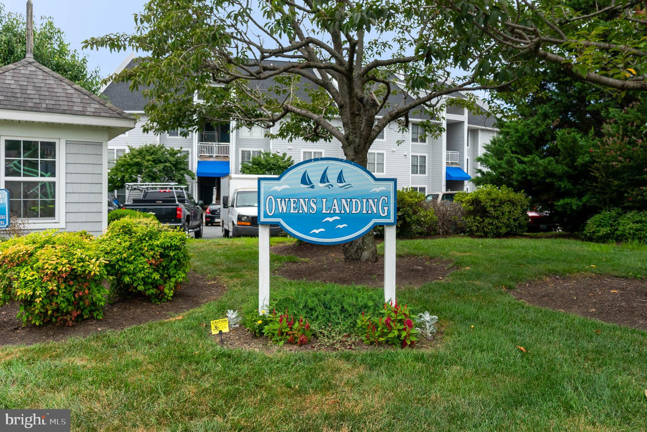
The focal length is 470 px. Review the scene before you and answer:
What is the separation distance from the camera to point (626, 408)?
3.31 m

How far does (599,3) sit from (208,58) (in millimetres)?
9554

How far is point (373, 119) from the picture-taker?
8.53 metres

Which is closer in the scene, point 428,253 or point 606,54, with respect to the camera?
point 606,54

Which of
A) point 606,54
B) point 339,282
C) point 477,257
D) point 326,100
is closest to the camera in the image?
point 606,54

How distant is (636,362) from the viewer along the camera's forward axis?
13.8ft

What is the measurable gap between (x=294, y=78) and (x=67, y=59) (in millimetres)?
15367

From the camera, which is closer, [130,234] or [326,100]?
[130,234]

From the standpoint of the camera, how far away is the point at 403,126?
11.5 m

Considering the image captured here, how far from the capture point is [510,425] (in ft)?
10.1

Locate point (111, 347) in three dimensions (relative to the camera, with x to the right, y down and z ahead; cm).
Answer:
(-202, 125, 446)

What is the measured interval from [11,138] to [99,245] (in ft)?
13.9

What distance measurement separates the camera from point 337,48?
8.76 meters

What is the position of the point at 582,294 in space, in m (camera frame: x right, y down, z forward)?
(3.81, 1.16, 6.90)

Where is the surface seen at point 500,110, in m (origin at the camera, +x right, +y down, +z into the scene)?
(3.61, -2.15, 9.56)

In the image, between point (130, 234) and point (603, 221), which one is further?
point (603, 221)

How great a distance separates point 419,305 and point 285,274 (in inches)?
119

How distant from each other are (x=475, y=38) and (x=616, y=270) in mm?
5322

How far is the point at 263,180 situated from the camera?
4953 millimetres

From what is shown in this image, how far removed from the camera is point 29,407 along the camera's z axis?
10.6ft

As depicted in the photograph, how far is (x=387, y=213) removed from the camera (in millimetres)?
5047

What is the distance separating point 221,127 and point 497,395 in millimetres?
28134

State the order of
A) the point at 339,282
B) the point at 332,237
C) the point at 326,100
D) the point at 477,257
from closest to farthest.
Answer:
1. the point at 332,237
2. the point at 339,282
3. the point at 477,257
4. the point at 326,100
